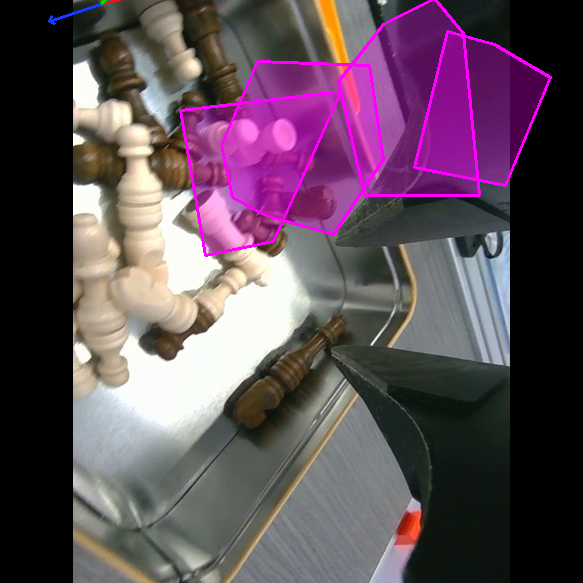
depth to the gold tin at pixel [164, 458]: 18.3 cm
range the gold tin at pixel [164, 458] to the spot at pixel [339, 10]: 28.0 cm
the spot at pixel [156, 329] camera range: 17.6 cm
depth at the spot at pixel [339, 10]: 24.9 cm
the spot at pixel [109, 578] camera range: 17.3 cm
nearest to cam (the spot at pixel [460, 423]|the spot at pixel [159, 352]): the spot at pixel [460, 423]
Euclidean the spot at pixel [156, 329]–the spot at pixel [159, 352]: 1.3 cm
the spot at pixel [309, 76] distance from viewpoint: 18.3 cm
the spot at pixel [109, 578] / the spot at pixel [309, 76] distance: 24.5 cm
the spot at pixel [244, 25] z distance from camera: 18.5 cm
